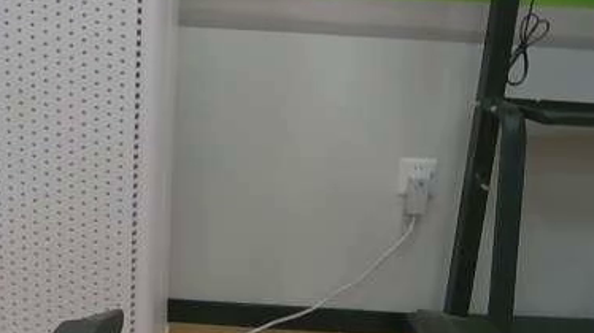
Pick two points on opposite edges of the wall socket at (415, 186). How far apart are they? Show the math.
Physical size ≈ 12.4 cm
Edges: (414, 215), (417, 159)
Size in pixels = √((417 - 414)² + (215 - 159)²) = 56 px
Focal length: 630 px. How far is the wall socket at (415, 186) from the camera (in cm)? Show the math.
Depth = focal length · physical size / size in pixels = 630 · 12.4 / 56 = 139.5 cm
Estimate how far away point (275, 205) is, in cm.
142.9
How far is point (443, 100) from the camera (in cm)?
136.2
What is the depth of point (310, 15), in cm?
132.1
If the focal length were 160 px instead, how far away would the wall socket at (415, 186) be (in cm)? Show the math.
Depth = focal length · physical size / size in pixels = 160 · 12.4 / 56 = 35.4 cm
